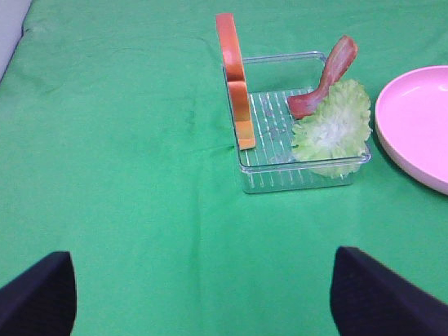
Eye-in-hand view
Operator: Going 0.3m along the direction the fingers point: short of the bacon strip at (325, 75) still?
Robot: yes
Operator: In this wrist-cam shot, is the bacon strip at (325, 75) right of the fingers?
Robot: yes
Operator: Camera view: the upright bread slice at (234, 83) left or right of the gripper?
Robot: right
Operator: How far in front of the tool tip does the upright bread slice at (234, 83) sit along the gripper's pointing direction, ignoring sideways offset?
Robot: about 32.1cm
